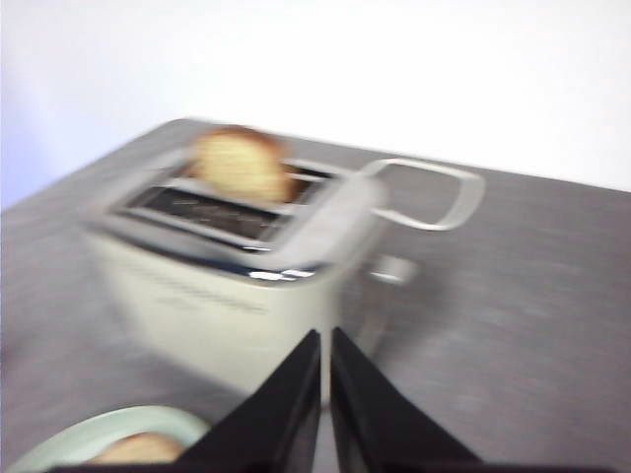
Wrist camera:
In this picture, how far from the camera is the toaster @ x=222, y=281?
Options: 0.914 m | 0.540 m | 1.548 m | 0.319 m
0.319 m
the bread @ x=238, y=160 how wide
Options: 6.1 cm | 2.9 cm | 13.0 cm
6.1 cm
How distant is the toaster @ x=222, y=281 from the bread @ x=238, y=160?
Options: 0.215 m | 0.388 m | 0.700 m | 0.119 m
0.119 m
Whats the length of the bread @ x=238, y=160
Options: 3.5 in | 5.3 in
3.5 in
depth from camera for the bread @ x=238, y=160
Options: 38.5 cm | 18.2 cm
38.5 cm
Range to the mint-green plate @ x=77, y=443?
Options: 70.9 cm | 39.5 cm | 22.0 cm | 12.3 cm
39.5 cm
